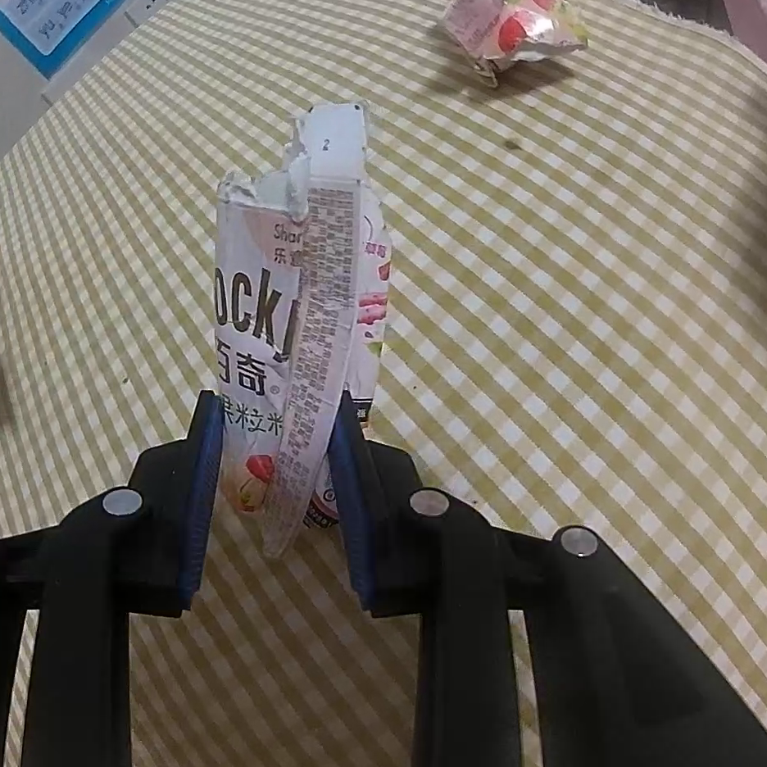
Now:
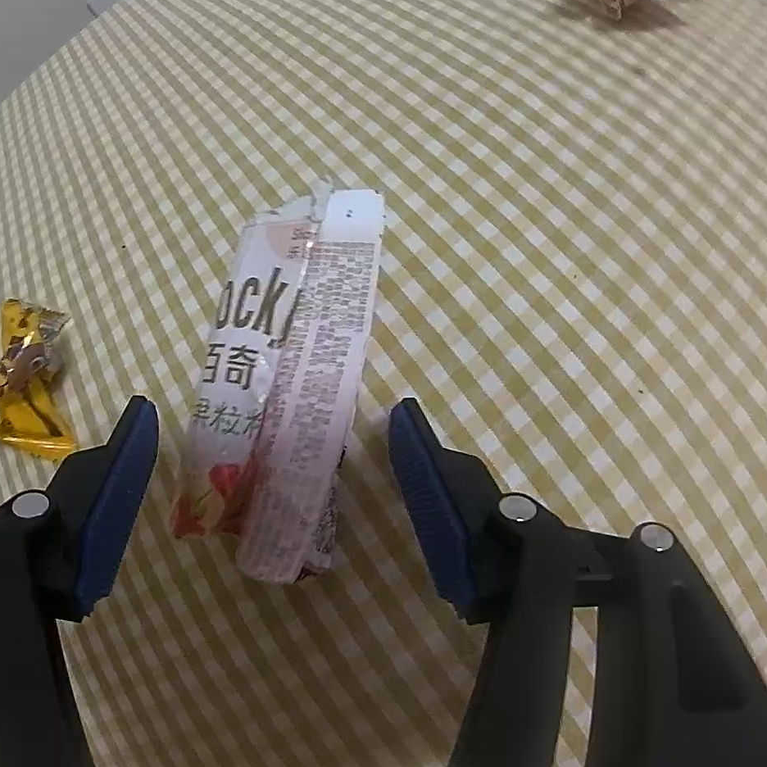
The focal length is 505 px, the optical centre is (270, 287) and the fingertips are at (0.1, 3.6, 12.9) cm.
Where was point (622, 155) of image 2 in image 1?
[497, 227]
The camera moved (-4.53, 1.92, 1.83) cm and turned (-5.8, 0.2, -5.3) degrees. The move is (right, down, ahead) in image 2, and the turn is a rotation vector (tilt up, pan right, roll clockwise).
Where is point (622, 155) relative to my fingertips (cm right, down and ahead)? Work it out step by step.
Same point in image 1: (497, 227)
Lens distortion: too large to triangulate
Depth by eye: about 13.7 cm
Right of the camera: about 12.0 cm
Down from the camera: about -4.5 cm
From the fingertips = (right, down, depth) - fingertips = (12.0, -4.5, 13.7) - (0.1, 3.6, 12.9) = (11.9, -8.1, 0.8) cm
Between the fingers? no
